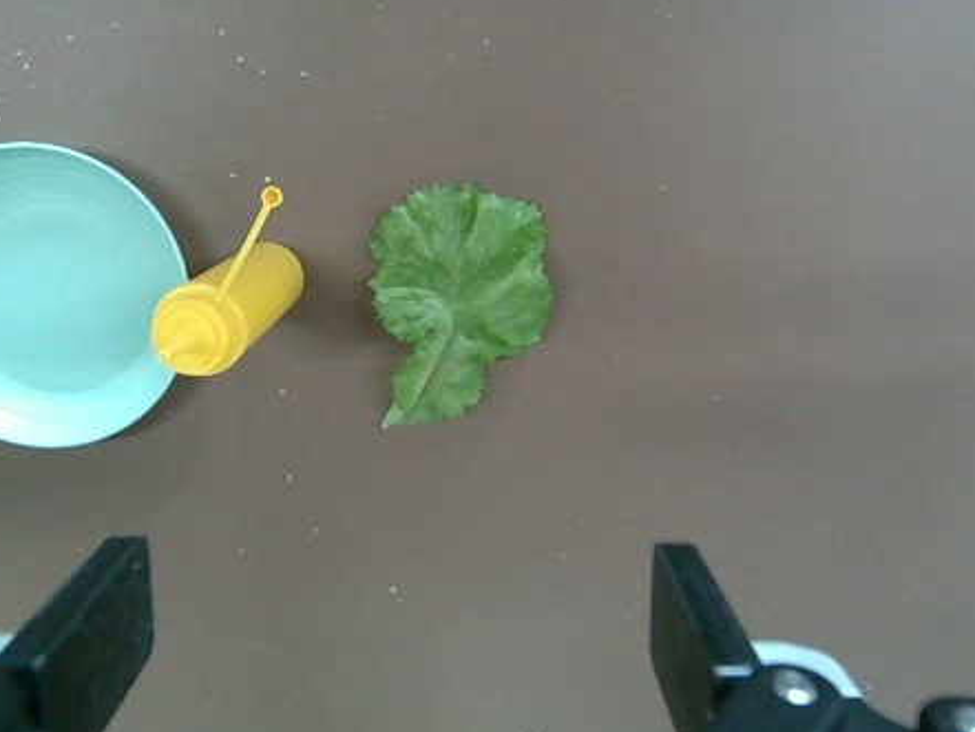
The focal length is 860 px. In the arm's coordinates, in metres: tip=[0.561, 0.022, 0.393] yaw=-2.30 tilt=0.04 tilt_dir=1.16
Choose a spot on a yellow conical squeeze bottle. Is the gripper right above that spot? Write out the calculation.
Yellow conical squeeze bottle: at (211, 319)
Spot straight below the gripper: (464, 268)
Offset right in the picture: about -0.118 m
Offset up in the picture: about -0.003 m
Picture right, in the arm's axes = (cos(yaw), sin(yaw)) = (cos(-2.30), sin(-2.30)) = (-0.666, -0.746)
Picture up, in the arm's axes = (-sin(yaw), cos(yaw)) = (0.746, -0.666)
Move = offset right * picture right + offset up * picture up = -0.118 * (-0.666, -0.746) + (-0.003) * (0.746, -0.666) = (0.076, 0.090) m
Target = tip + move = (0.561, 0.022) + (0.076, 0.090) = (0.637, 0.112) m
Length of the move = sqrt(0.076^2 + 0.090^2) = 0.118 m
Lined up (within 0.02 m)? 0.118 >= 0.02, so no
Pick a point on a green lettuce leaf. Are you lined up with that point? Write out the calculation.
Green lettuce leaf: at (463, 290)
Spot straight below the gripper: (464, 268)
Offset right in the picture: about -0.002 m
Offset up in the picture: about -0.015 m
Picture right, in the arm's axes = (cos(yaw), sin(yaw)) = (cos(-2.30), sin(-2.30)) = (-0.666, -0.746)
Picture up, in the arm's axes = (-sin(yaw), cos(yaw)) = (0.746, -0.666)
Move = offset right * picture right + offset up * picture up = -0.002 * (-0.666, -0.746) + (-0.015) * (0.746, -0.666) = (-0.010, 0.011) m
Target = tip + move = (0.561, 0.022) + (-0.010, 0.011) = (0.551, 0.033) m
Length of the move = sqrt((-0.010)^2 + 0.011^2) = 0.015 m
Lined up (within 0.02 m)? 0.015 < 0.02, so yes
